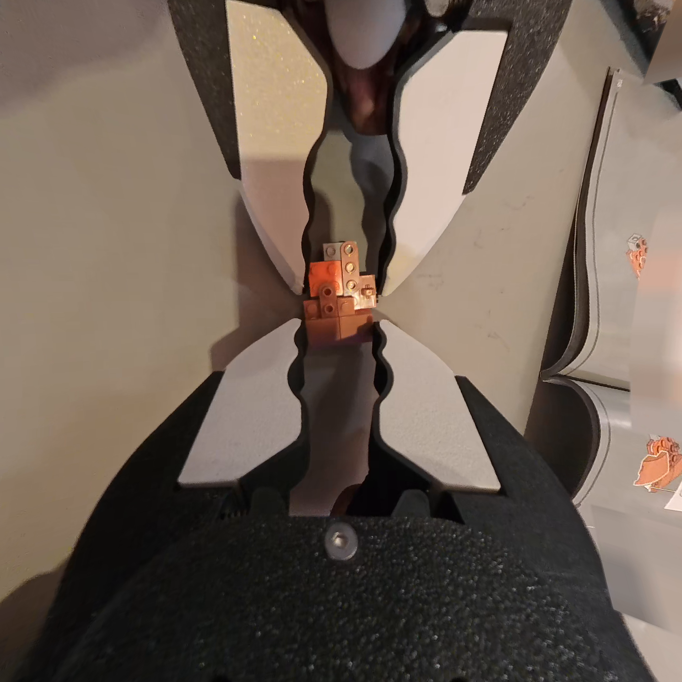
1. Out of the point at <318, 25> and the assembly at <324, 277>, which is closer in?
the point at <318, 25>
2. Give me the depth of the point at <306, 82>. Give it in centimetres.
about 8 cm
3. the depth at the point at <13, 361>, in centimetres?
about 13 cm
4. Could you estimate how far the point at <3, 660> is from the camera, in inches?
about 5 in
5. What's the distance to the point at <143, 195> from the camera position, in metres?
about 0.13 m
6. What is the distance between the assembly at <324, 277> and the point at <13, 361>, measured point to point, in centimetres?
about 15 cm
